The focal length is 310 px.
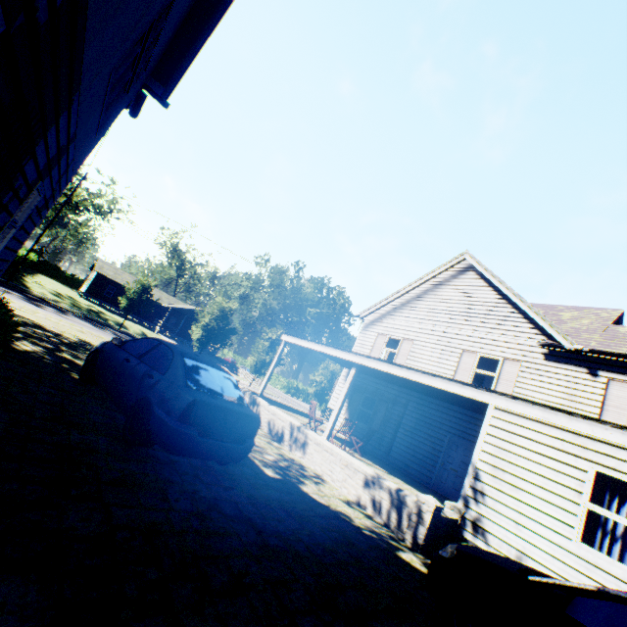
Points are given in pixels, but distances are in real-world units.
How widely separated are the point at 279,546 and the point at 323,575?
0.64 m

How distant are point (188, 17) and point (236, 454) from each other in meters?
9.90

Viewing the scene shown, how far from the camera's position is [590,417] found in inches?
261

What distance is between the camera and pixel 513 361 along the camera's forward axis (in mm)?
12812

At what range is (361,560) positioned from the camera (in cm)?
478

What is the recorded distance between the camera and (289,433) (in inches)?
405

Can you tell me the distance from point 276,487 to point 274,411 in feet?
16.8

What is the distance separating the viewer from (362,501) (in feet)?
24.9

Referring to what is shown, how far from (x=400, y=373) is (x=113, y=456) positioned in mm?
8175

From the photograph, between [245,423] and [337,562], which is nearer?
[337,562]

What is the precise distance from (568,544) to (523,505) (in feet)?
2.87

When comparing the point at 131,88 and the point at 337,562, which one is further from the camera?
the point at 131,88

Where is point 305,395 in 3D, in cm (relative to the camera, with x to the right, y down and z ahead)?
(-185, 1822, 6981)

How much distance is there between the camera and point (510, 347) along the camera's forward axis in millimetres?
13180

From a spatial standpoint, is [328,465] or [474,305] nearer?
[328,465]

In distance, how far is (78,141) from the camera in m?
5.54

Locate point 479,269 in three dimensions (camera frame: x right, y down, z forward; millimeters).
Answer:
(8173, -2146, 15430)

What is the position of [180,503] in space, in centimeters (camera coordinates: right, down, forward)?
(-170, 242, 400)

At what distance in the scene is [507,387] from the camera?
12523 millimetres

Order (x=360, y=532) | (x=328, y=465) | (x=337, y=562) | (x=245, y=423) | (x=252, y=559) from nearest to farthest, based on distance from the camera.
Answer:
(x=252, y=559) < (x=337, y=562) < (x=245, y=423) < (x=360, y=532) < (x=328, y=465)

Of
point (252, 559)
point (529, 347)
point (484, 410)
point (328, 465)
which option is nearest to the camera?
point (252, 559)

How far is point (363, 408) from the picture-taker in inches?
656

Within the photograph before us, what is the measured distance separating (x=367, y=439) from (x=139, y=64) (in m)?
13.2
